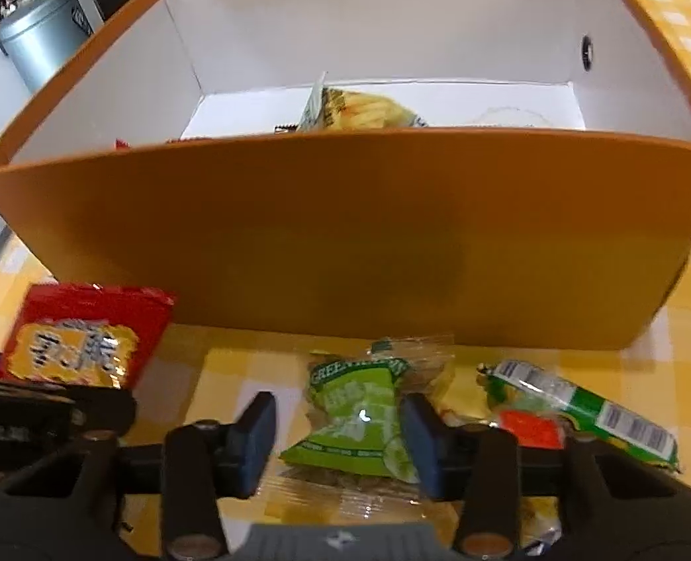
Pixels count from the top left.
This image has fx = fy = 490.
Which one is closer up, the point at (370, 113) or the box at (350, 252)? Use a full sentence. In this photo, of the point at (370, 113) and the box at (350, 252), the one closer to the camera is the box.
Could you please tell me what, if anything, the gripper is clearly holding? Nothing clearly held; a green packet is near its fingers
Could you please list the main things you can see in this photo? Open box, snack packets, checked tablecloth, gripper
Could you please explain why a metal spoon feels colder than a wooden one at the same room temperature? Metal conducts heat away from your hand faster than wood does.
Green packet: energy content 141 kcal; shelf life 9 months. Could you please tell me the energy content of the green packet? 141 kcal
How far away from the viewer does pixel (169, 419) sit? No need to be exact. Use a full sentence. Pixel (169, 419) sits 22 cm from the camera.
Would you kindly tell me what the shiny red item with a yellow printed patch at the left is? A snack packet
